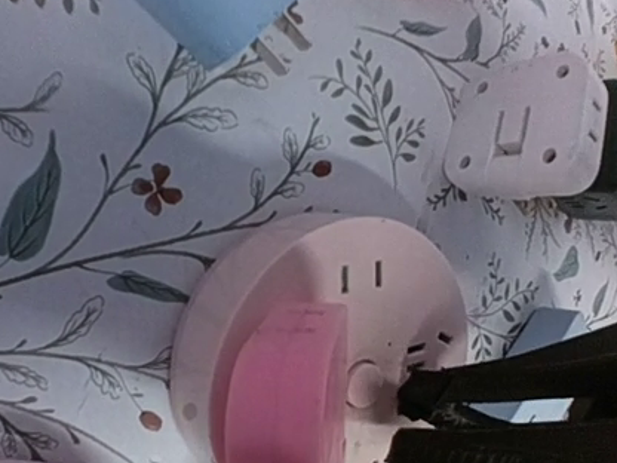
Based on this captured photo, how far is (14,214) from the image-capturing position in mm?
117

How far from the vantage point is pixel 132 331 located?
13.6cm

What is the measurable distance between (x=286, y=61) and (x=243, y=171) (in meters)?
0.041

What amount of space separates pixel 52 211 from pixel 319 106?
0.093m

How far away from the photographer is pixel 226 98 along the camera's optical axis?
15.0 centimetres

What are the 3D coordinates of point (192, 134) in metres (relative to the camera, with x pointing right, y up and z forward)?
(-0.034, 0.029, 0.145)

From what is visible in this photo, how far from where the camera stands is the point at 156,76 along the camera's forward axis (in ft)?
0.452

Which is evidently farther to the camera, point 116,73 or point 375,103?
point 375,103

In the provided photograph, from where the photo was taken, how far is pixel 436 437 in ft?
0.404

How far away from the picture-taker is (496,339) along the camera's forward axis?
235mm

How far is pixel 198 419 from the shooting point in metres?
0.128

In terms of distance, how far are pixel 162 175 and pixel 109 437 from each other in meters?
0.078

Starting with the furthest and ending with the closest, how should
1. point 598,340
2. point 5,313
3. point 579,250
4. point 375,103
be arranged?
point 579,250 > point 375,103 > point 598,340 > point 5,313

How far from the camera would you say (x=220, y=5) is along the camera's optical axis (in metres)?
0.120

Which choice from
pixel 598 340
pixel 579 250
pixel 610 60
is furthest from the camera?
pixel 610 60

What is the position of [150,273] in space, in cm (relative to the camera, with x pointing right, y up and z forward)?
(-4.5, -1.2, 13.9)

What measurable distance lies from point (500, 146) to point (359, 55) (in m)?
0.063

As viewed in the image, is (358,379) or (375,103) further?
(375,103)

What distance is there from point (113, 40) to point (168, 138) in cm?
3.3

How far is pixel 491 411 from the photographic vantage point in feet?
0.695

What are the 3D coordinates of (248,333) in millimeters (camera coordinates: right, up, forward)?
(-15, -25, 123)

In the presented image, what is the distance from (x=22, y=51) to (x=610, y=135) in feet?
0.749

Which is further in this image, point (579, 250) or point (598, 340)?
point (579, 250)
